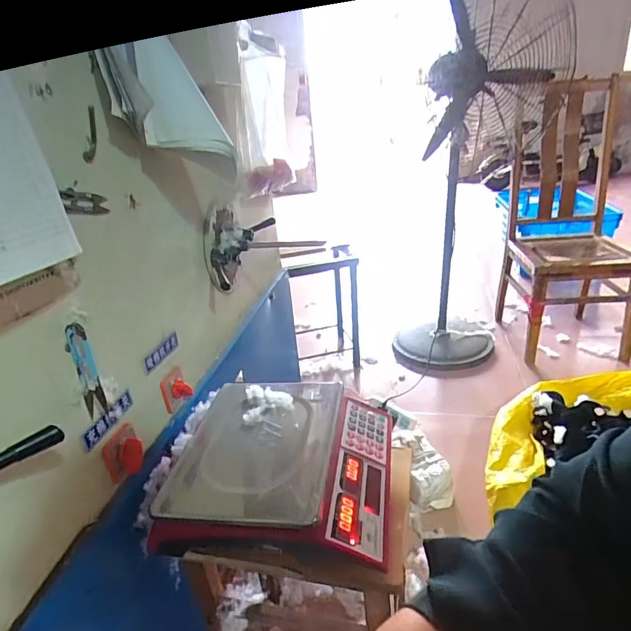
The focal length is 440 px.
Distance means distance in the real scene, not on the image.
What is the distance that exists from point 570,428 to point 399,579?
35.06 inches

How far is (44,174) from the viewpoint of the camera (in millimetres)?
433

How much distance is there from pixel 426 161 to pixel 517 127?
0.35 m

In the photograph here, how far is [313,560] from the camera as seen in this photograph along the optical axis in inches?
22.44

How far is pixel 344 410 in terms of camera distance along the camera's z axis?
746mm

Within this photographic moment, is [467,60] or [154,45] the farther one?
[467,60]

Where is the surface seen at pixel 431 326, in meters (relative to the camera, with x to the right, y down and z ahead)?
(0.511, 0.046, 1.930)

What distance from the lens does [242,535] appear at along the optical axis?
0.56 meters

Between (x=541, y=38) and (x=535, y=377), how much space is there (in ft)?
3.80

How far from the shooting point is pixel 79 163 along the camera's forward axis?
1.689 ft

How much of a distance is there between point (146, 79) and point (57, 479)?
511 mm

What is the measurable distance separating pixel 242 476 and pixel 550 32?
1572 mm

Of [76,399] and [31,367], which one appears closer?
[31,367]

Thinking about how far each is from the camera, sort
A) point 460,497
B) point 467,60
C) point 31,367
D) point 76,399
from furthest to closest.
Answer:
point 467,60 > point 460,497 > point 76,399 > point 31,367

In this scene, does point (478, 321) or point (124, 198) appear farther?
point (478, 321)

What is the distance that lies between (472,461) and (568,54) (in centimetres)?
135.5

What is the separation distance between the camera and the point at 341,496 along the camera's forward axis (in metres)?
0.60

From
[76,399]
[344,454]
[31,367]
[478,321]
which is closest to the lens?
[31,367]

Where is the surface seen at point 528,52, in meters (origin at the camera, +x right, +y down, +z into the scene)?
(0.665, -0.821, 1.365)

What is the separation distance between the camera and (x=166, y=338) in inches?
28.13

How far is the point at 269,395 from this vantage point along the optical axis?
0.75 m

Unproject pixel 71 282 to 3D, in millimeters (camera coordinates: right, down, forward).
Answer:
(-277, -38, 496)

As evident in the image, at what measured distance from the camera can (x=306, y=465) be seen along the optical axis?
0.63m
